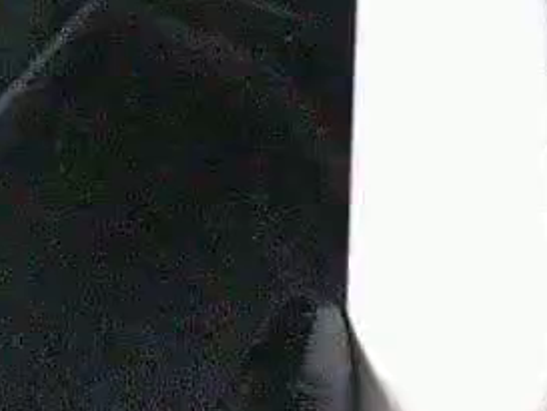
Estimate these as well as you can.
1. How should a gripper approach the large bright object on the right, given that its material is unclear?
Slowly, with a light grip
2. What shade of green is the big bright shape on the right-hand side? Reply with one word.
White
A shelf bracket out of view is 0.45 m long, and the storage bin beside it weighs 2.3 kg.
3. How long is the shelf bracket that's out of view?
The shelf bracket is 0.45 m long.
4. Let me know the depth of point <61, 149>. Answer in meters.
0.154 m
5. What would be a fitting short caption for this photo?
Bright white shape against darkness
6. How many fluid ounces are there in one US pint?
16 fluid ounces
